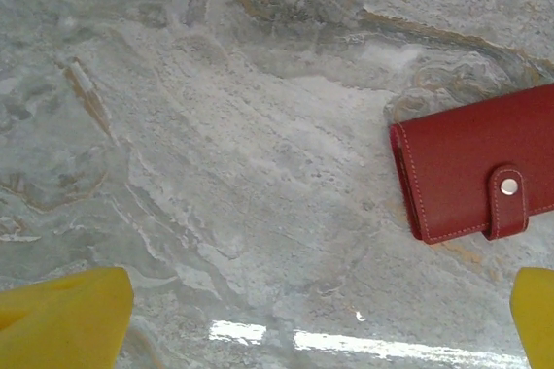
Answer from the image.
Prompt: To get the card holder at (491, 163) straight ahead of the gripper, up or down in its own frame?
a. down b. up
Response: a

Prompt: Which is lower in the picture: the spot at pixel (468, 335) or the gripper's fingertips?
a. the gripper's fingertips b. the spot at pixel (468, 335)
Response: b

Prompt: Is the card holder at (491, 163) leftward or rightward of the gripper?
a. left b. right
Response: b

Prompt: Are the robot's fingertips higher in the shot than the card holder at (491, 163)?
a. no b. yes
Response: a

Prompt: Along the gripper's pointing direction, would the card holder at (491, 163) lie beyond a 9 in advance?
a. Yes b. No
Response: b

